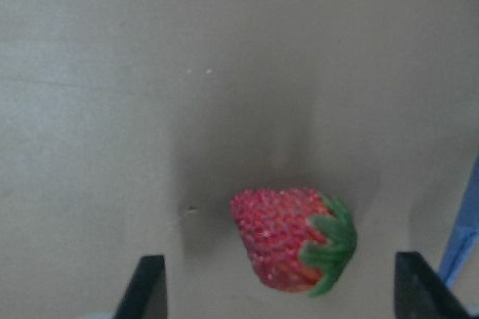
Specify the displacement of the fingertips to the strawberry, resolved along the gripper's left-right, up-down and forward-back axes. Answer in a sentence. To land the fingertips on the strawberry, translate the gripper 0.4 cm right, 2.3 cm up and 2.6 cm back.
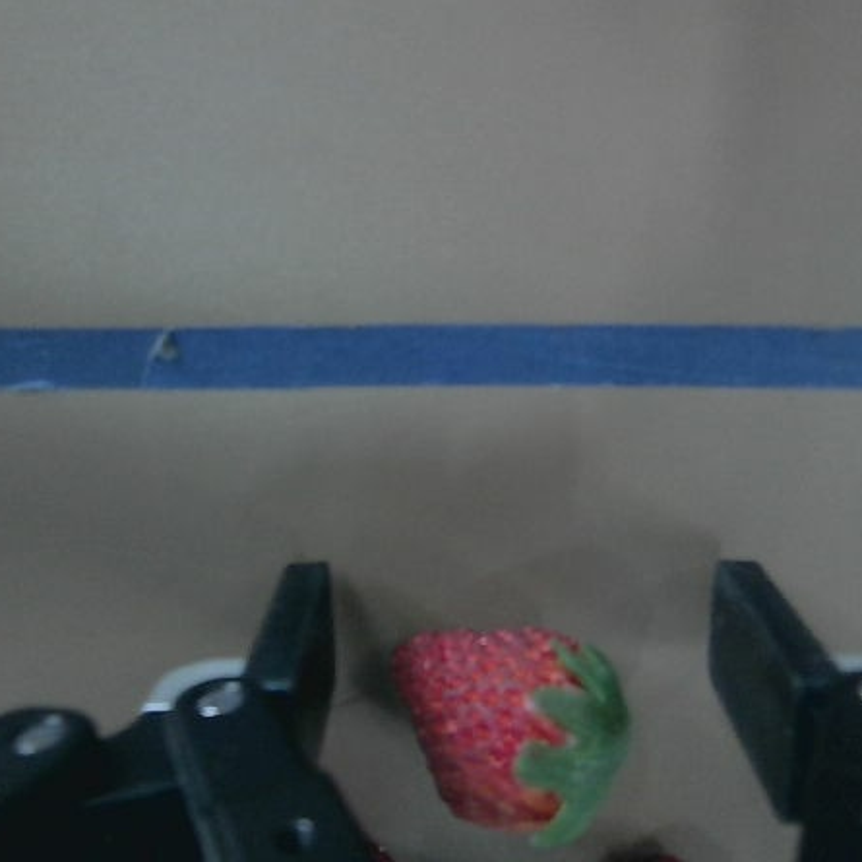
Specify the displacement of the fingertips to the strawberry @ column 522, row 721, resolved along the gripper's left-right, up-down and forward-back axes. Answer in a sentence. To land the fingertips on the strawberry @ column 522, row 721, translate the gripper 0.2 cm left, 0.1 cm down and 3.2 cm back.
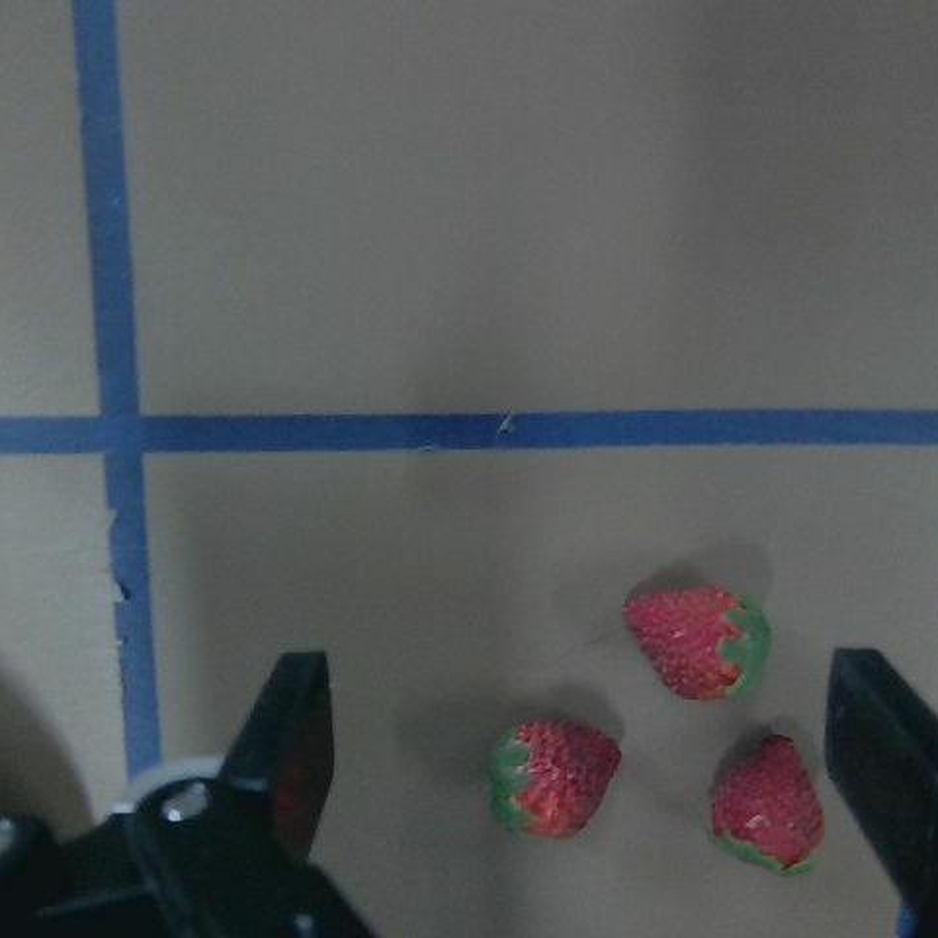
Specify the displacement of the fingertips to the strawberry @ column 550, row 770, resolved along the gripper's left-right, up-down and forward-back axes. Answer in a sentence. To land the fingertips on the strawberry @ column 550, row 770, translate the gripper 0.3 cm left, 5.9 cm down and 7.3 cm forward.
